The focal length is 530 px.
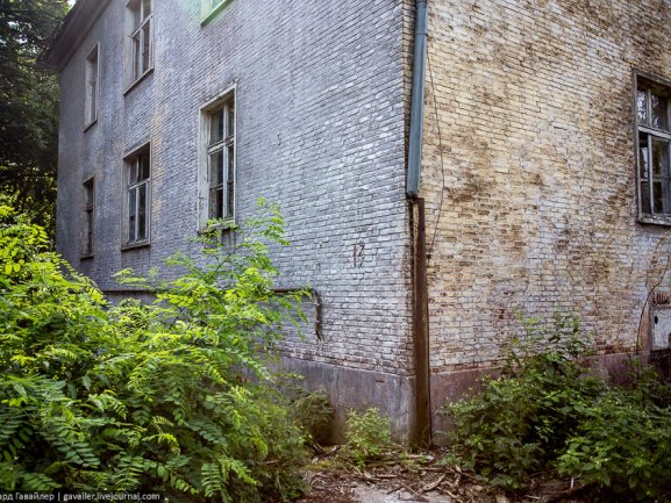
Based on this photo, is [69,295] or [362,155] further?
[362,155]

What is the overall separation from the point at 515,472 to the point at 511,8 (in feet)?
16.8

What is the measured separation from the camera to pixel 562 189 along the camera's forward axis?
6.68m

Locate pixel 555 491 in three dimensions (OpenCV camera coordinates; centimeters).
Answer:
(162, 178, 393)

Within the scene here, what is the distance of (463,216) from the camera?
562 cm

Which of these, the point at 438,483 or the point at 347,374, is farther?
the point at 347,374

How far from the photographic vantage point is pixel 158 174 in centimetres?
1051

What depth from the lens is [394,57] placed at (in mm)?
5385

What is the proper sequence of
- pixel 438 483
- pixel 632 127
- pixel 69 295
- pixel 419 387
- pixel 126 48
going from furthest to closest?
pixel 126 48 → pixel 632 127 → pixel 419 387 → pixel 438 483 → pixel 69 295

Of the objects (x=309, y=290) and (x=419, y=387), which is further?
(x=309, y=290)

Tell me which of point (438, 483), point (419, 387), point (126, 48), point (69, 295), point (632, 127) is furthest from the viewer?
point (126, 48)

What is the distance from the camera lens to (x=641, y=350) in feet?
24.4

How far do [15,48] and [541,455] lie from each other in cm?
1964

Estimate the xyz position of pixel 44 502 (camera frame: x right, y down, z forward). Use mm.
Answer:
(-1357, 1172, 2437)

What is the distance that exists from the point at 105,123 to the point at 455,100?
431 inches

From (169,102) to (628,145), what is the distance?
315 inches

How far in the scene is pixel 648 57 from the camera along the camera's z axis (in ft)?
26.8

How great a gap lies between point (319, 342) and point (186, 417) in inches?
119

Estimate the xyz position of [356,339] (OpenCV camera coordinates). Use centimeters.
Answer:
(22, 95, 566)

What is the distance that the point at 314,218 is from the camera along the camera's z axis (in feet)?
20.9

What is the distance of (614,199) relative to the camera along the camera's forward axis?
7.39 metres

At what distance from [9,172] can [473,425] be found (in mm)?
20119

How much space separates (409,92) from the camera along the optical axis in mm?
5341
